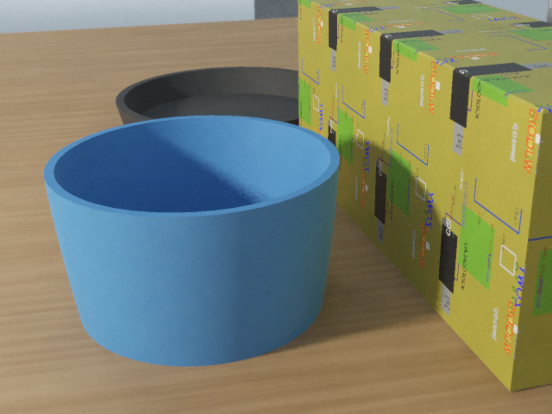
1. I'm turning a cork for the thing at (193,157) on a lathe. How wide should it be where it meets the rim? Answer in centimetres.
10 centimetres
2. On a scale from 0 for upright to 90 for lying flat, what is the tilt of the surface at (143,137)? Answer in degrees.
3 degrees
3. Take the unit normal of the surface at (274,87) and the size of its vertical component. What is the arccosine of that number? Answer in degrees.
74 degrees
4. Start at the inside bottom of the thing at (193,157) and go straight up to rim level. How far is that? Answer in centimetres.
5 centimetres
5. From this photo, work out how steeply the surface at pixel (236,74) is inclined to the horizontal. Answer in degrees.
78 degrees
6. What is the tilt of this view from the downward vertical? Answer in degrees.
67 degrees
